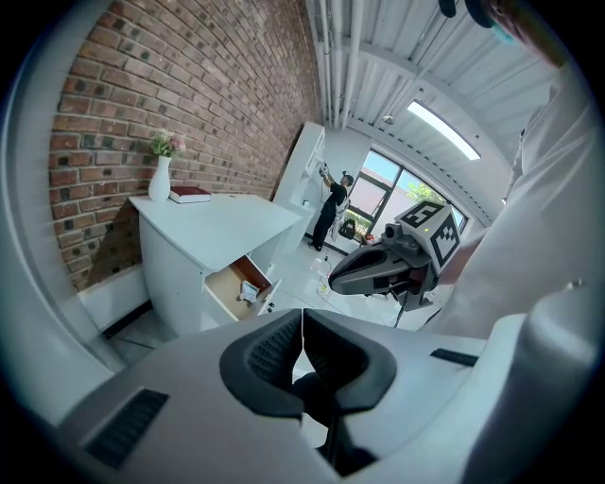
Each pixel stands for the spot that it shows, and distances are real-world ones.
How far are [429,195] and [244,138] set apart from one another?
13.698ft

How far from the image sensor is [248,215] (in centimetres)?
91.4

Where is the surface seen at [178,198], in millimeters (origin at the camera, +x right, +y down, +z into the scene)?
(-649, -211, 598)

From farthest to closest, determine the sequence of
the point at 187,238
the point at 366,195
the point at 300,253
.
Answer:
the point at 366,195 → the point at 300,253 → the point at 187,238

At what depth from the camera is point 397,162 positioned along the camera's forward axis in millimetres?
2846

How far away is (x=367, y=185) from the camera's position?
321.3cm

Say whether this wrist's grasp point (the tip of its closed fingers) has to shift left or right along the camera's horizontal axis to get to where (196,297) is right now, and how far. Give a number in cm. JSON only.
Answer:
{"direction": "left", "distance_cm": 42.5}

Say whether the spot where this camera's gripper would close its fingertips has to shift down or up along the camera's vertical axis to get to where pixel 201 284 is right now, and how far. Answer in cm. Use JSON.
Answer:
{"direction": "down", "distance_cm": 10.7}

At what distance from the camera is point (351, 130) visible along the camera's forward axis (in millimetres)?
2711

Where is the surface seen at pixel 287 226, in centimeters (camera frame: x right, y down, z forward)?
(-11.0, -9.0, 106.3)

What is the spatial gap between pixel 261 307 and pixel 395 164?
3.93 m

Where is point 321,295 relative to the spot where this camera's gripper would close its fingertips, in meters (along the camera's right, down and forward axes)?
(0.255, 0.727, 1.765)

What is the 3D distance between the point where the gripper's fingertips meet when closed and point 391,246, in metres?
0.16

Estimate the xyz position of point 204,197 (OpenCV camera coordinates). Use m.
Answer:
(-0.600, -0.254, 0.765)

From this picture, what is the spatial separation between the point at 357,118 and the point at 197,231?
371.3 centimetres

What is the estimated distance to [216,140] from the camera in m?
0.80

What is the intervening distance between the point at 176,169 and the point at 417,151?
13.662 feet

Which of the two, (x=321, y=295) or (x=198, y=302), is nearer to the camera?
(x=198, y=302)

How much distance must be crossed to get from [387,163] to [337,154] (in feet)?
4.08

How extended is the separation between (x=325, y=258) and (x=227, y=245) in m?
2.65

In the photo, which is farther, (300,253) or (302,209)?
(300,253)

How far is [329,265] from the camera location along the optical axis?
280.0 cm

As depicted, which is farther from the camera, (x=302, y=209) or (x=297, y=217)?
(x=302, y=209)

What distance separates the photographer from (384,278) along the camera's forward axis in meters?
0.17

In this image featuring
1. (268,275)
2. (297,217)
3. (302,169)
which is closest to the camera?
(297,217)

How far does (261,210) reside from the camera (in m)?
1.16

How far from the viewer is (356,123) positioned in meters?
2.59
